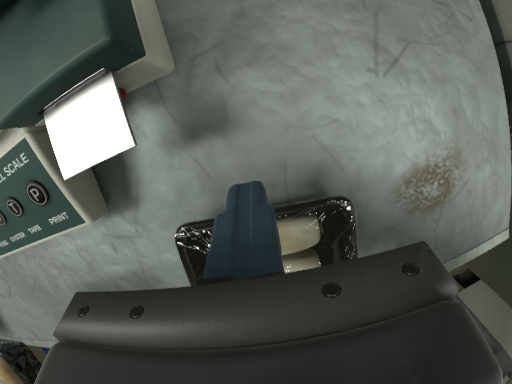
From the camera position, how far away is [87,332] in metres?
0.055

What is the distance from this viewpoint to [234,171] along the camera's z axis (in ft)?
0.696

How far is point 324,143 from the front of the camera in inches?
8.04

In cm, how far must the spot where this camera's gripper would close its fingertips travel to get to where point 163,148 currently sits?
9.9

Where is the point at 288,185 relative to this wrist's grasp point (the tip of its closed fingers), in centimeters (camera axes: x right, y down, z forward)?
(3.1, -0.8, 6.2)

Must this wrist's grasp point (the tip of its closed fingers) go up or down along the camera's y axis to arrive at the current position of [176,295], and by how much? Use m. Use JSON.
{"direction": "down", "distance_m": 0.024}

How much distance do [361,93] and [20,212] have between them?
0.308 metres

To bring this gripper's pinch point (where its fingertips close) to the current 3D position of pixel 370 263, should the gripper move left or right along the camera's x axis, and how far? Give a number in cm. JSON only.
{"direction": "right", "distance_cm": 3.3}

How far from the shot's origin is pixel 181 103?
0.197m

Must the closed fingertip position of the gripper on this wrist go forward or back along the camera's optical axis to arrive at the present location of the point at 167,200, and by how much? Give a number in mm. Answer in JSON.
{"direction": "forward", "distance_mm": 68}

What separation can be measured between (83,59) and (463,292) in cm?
158.5

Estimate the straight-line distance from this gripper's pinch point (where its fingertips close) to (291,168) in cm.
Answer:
7.0

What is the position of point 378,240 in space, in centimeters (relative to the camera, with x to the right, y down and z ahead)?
(11.6, 4.6, 22.8)

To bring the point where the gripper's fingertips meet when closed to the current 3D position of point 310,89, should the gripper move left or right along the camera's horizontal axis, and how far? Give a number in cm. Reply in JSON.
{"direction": "right", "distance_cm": 4.7}

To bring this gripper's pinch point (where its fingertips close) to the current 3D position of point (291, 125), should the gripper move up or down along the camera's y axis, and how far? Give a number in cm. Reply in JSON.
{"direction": "up", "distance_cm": 5.5}

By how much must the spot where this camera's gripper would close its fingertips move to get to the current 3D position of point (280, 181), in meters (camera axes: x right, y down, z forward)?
(0.024, -0.012, 0.061)

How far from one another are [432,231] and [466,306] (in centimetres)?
122.1

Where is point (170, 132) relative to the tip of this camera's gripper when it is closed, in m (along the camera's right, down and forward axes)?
(-0.066, -0.052, 0.051)

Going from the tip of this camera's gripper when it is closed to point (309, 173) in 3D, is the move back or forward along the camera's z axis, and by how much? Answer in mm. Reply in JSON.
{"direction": "forward", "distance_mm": 59}

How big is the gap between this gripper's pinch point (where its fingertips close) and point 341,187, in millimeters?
98
